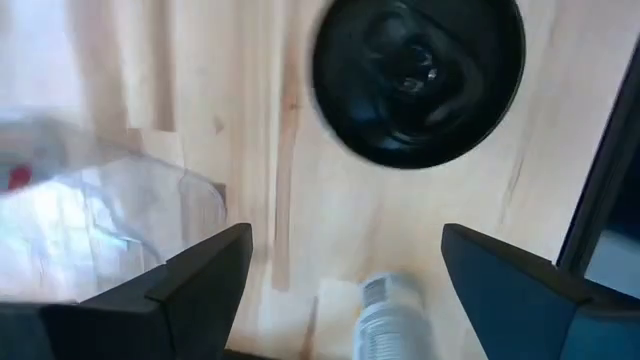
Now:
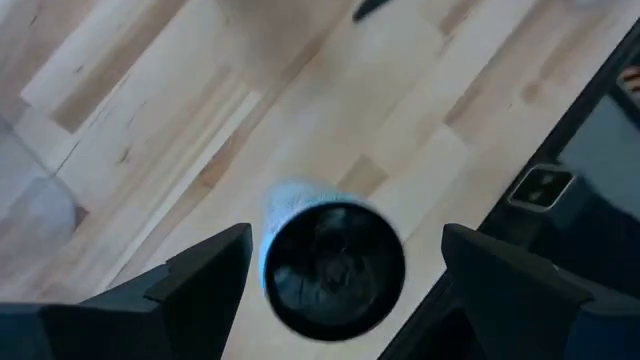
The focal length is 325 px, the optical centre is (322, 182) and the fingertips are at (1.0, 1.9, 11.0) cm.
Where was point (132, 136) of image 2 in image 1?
[211, 105]
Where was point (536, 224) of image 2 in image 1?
out of view
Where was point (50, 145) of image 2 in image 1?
[167, 148]
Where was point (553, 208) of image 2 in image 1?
out of view
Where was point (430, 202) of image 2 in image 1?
out of view
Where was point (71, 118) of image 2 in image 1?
[165, 120]
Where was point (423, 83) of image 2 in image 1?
out of view
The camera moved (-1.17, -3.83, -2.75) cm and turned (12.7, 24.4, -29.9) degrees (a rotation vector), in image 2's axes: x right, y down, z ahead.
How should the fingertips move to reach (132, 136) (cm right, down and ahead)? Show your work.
Match in image 1: (211, 105)
Lens distortion: small
With the camera's turn undone = (211, 105) rotated by (-12.7, -24.4, 29.9) degrees = (88, 74)
Disparity in y = 74 − 136 = -62 px
Pixels from centre = 74 − 182 = -108 px
Depth = (focal length × move down − pixels from centre × move ahead) ÷ disparity = (325 × (-3.83) − (-108) × (-2.75)) ÷ (-62) = (-1244.75 − 297) ÷ (-62) = -1541.75 ÷ (-62) = 24.9 cm
Right of the camera = (x − centre x) × depth ÷ focal length = (132 − 322) × 24.9 ÷ 325 = -14.6 cm
Down from the camera = (y − centre y) × depth ÷ focal length = (136 − 182) × 24.9 ÷ 325 = -3.5 cm
Offset = (right, down, depth) − fingertips = (-14.6, -3.5, 24.9) − (1.0, 1.9, 11.0) = (-15.6, -5.4, 13.9) cm
Between the fingers? no
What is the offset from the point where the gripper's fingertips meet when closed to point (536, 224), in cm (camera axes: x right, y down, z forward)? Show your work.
Match in image 1: out of view, so can't triangulate
Estimated depth ≈ 28.0 cm
Right of the camera ≈ 18.7 cm
Down from the camera ≈ 3.7 cm
Offset = (right, down, depth) − fingertips = (18.7, 3.7, 28.0) − (1.0, 1.9, 11.0) = (17.7, 1.8, 17.0) cm
Between the fingers? no
